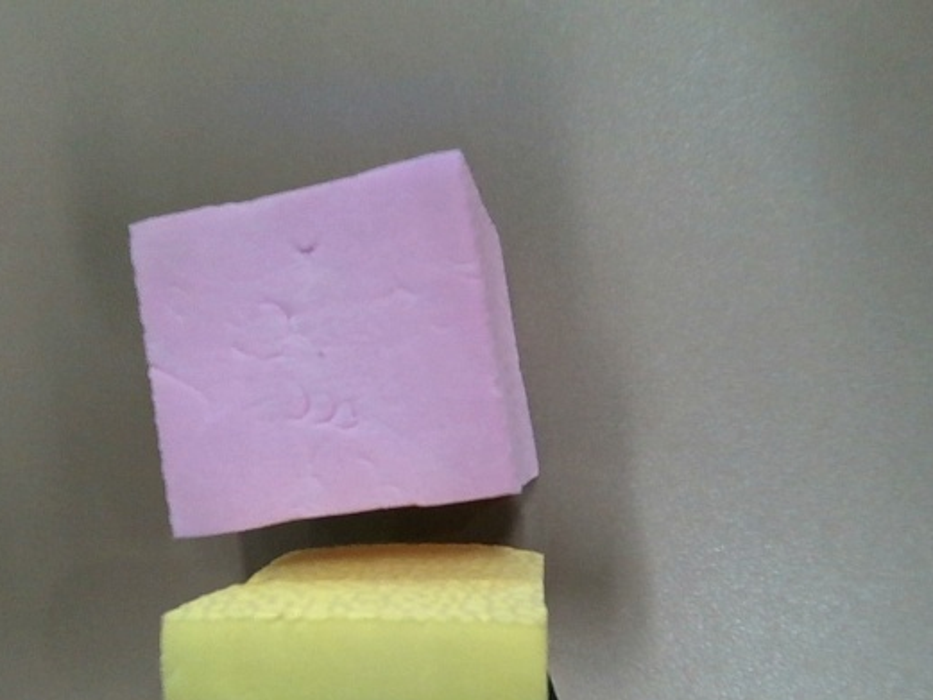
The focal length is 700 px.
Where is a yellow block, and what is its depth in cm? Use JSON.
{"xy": [357, 690], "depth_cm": 9.6}
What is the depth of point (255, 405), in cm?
12.2
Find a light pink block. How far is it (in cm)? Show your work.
Location: (332, 350)
Opposite edges: (307, 188), (357, 511)
Apparent size = √((357 − 307)² + (511 − 188)²) = 327 px
Actual size ≈ 5.7 cm
Distance = focal length × actual size ÷ apparent size = 700 × 5.7 ÷ 327 = 12.2 cm
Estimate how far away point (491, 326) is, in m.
0.117
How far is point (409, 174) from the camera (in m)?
0.117
